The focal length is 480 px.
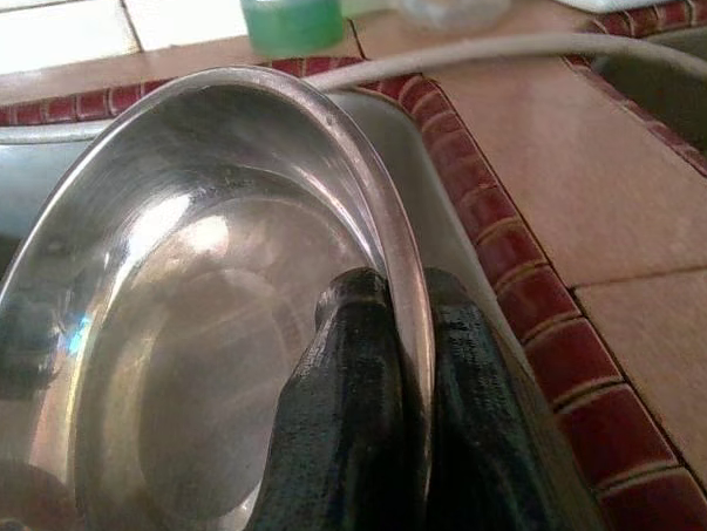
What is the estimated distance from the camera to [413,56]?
9.41 inches

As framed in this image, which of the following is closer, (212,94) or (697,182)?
(212,94)

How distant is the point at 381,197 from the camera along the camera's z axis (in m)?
0.079

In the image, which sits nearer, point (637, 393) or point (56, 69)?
point (637, 393)

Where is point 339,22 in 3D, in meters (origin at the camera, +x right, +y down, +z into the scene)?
(-0.009, -0.151, 0.289)

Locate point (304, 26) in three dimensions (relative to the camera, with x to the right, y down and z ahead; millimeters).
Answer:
(-29, -142, 275)

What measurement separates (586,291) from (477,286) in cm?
3.7

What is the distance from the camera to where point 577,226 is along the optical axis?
0.160m

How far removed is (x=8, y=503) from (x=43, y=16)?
30.5cm

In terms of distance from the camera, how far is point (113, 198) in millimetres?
164

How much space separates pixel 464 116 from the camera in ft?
0.737

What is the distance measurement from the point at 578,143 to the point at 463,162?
4.8cm

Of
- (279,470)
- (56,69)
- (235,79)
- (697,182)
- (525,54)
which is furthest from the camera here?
(56,69)

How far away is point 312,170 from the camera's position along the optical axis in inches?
4.85

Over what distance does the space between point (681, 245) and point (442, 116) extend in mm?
120

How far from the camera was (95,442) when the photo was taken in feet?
0.521

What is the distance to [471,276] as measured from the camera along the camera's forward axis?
0.170 m

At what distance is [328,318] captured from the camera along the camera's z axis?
0.073 m

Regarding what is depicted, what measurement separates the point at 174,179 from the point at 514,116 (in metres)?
0.154

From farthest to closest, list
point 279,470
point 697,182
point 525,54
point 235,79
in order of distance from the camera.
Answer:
point 525,54, point 697,182, point 235,79, point 279,470

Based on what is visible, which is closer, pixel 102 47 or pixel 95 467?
pixel 95 467

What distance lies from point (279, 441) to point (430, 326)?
0.085 feet

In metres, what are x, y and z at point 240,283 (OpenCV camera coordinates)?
(-0.036, 0.006, 0.150)
